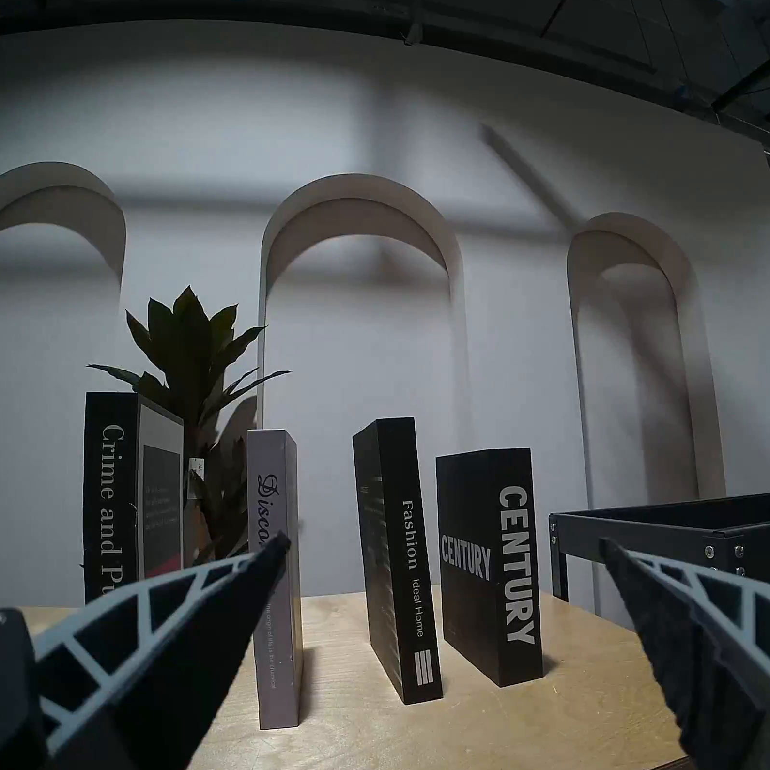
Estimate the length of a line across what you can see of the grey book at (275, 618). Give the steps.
Physical size ≈ 23.9 cm
Endpoints: (270, 429), (279, 727)
Apparent size = √((279 - 270)² + (727 - 429)²) = 298 px
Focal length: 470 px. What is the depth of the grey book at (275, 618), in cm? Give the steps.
Depth = focal length × physical size / apparent size = 470 × 23.9 / 298 = 37.7 cm
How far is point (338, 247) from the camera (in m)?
1.98
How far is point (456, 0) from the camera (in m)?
3.26
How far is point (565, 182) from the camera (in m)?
2.15
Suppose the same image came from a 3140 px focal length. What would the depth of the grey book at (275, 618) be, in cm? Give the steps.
Depth = focal length × physical size / apparent size = 3140 × 23.9 / 298 = 251.8 cm
